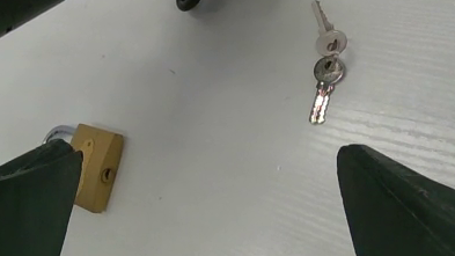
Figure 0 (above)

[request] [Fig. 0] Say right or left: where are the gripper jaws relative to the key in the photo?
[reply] Left
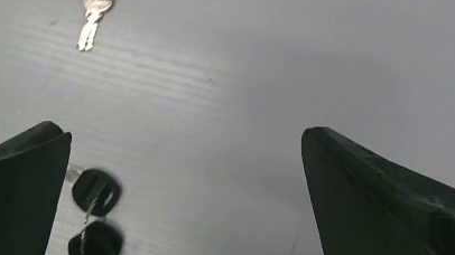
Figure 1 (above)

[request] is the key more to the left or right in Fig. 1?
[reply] Left
